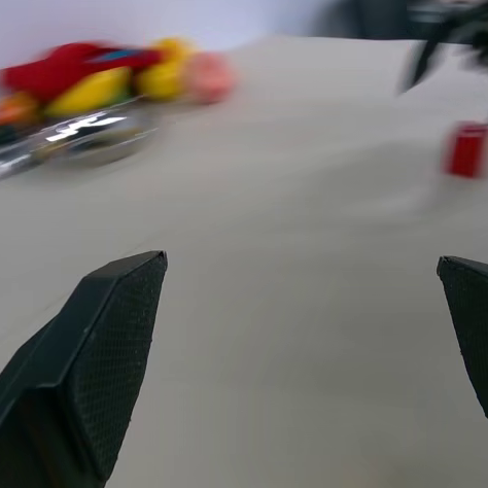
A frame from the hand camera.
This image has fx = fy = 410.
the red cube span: 0.045 m
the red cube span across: 0.027 m
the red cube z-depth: 0.349 m
